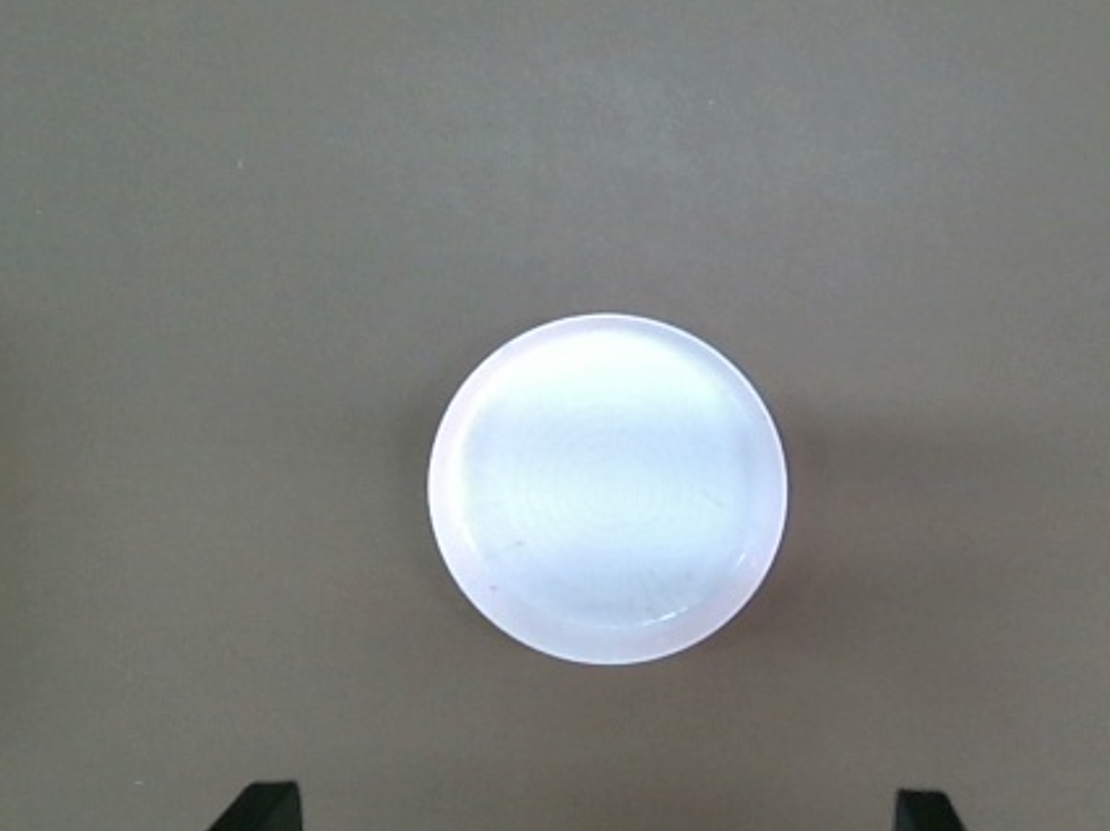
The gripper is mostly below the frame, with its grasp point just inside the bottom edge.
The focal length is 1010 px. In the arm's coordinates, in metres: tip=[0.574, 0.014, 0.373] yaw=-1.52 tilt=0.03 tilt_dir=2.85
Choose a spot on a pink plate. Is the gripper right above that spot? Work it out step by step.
Pink plate: at (608, 485)
Going straight down, the gripper lands at: (653, 456)
Offset right in the image ≈ -0.024 m
Offset up in the image ≈ -0.016 m
Image right, in the arm's axes = (cos(yaw), sin(yaw)) = (cos(-1.52), sin(-1.52)) = (0.051, -0.999)
Image up, in the arm's axes = (-sin(yaw), cos(yaw)) = (0.999, 0.051)
Move = offset right × image right + offset up × image up = -0.024 × (0.051, -0.999) + (-0.016) × (0.999, 0.051) = (-0.017, 0.023) m
Target = tip + move = (0.574, 0.014) + (-0.017, 0.023) = (0.557, 0.037) m
Length of the move = √((-0.017)² + 0.023²) = 0.029 m
Lined up (within 0.02 m)? 0.029 ≥ 0.02, so no
